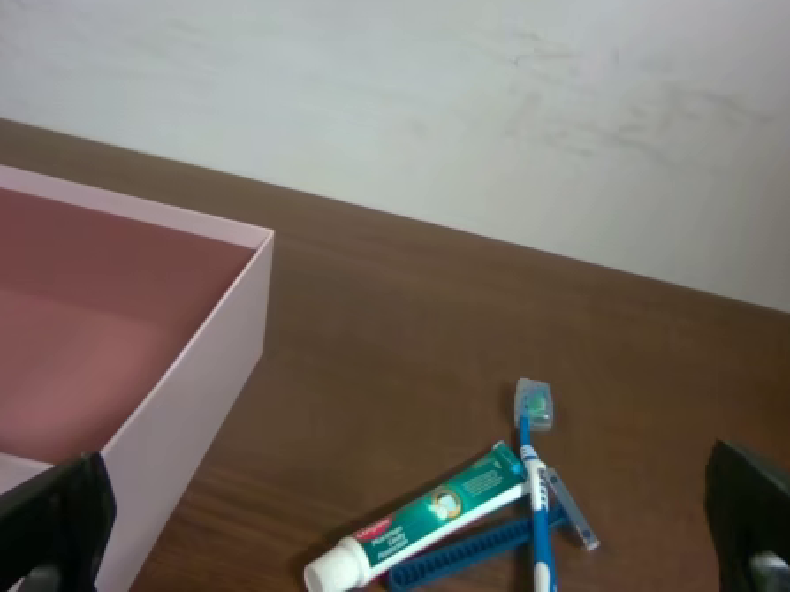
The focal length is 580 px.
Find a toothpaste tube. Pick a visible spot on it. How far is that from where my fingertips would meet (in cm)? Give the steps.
Where the fingertips would meet: pixel (386, 483), depth: about 9.5 cm
Toothpaste tube: pixel (485, 486), depth: about 30.6 cm
Ahead = object depth - fingertip depth = 30.6 - 9.5 = 21.1 cm
Right of the fingertips: about 5.2 cm
Down from the fingertips: about 8.0 cm
Distance = sqrt(ahead^2 + right^2 + down^2) = sqrt(21.1^2 + 5.2^2 + 8.0^2) = 23.2 cm
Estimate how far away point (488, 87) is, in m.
0.564
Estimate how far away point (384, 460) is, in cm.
32.8
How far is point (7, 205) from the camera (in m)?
0.356
